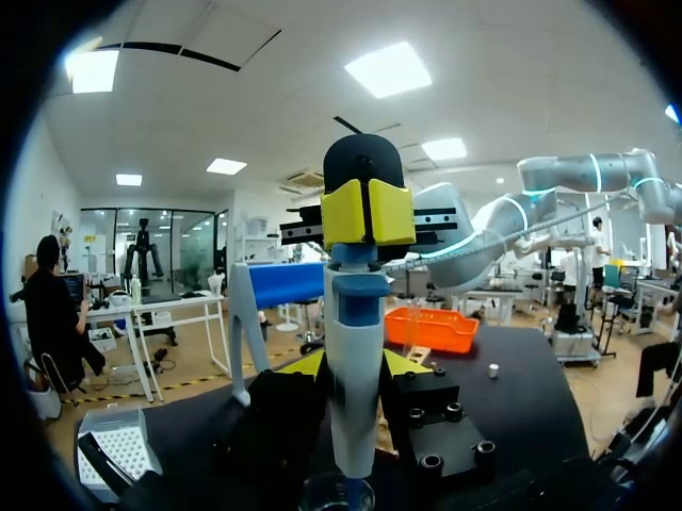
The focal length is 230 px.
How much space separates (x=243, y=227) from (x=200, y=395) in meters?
4.634

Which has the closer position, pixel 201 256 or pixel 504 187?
pixel 504 187

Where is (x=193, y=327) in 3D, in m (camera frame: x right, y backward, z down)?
(-2.466, -2.795, 0.945)

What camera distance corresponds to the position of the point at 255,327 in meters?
0.294

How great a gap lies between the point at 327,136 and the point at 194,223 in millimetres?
4216

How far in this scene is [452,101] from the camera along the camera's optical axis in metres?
1.740

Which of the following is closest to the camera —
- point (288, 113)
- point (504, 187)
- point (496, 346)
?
point (496, 346)

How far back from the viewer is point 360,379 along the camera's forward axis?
0.091 m

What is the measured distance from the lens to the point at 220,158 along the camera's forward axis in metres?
2.791

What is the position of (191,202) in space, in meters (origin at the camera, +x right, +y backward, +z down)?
(-4.038, -4.467, -1.604)

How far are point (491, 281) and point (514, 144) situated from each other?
2.254 metres

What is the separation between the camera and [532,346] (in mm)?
509

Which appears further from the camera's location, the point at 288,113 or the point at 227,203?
the point at 227,203

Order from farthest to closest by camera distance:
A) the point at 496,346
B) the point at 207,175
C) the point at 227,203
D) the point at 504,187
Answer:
1. the point at 227,203
2. the point at 504,187
3. the point at 207,175
4. the point at 496,346

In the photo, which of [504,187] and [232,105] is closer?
[232,105]

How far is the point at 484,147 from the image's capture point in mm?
2599

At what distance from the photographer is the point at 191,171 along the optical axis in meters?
3.057

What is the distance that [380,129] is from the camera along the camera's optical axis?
8.105 feet

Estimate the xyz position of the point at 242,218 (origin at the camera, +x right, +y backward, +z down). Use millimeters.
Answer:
(-2413, -4489, -1053)

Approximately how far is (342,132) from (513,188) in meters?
3.932

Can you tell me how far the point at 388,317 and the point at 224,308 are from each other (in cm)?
390.0

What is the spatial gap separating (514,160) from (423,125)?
1.913m

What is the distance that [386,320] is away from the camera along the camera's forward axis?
0.692 m
